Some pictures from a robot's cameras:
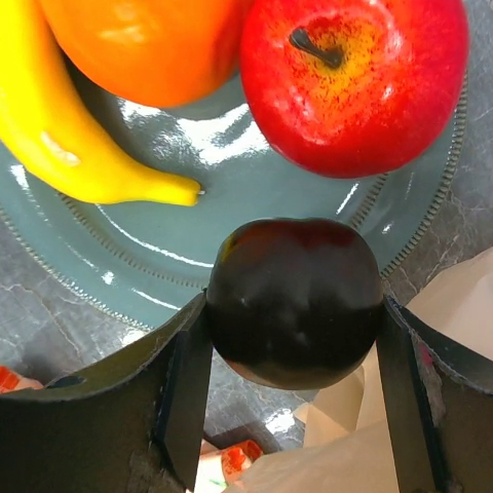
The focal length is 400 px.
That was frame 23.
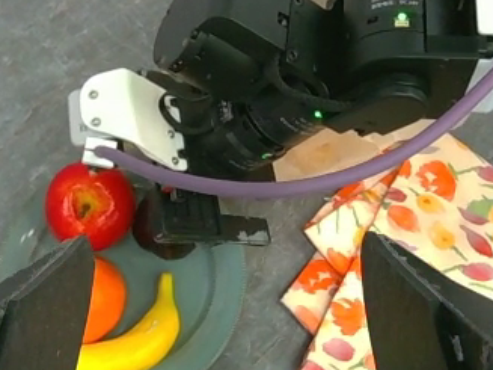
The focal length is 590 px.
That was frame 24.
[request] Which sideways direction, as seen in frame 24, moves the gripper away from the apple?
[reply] right
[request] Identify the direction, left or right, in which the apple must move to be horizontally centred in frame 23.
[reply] left
